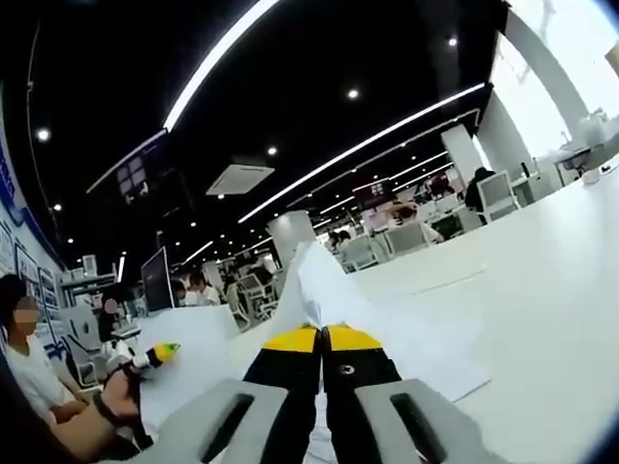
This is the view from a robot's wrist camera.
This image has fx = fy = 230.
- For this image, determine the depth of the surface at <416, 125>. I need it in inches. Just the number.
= 170.8
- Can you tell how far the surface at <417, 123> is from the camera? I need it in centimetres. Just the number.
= 426.1
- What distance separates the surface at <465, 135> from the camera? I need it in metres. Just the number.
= 4.379
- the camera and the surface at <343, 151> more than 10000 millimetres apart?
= No
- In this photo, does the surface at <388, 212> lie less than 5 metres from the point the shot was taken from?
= Yes
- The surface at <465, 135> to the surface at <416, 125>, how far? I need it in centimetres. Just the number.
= 155.7
